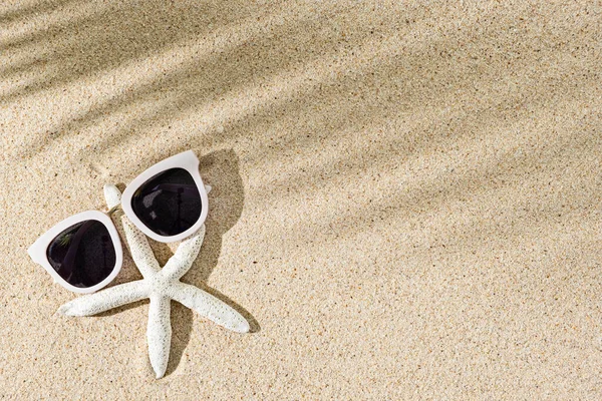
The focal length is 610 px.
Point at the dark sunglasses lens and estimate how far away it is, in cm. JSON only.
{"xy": [168, 203], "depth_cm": 46.0}
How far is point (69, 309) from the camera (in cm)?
46.5
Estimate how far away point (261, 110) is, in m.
0.476
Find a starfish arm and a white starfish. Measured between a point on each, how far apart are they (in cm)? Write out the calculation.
Starfish arm: pixel (105, 299), depth ≈ 46.0 cm
White starfish: pixel (157, 290), depth ≈ 45.9 cm
Gap across the image ≈ 4.0 cm
Depth gap = 46.0 − 45.9 = 0.1 cm
Total distance = √(gap across the image² + depth gap²) = √(4.0² + 0.1²) = 4.0 cm
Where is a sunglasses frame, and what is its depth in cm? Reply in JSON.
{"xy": [125, 205], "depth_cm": 45.7}
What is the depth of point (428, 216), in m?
0.469
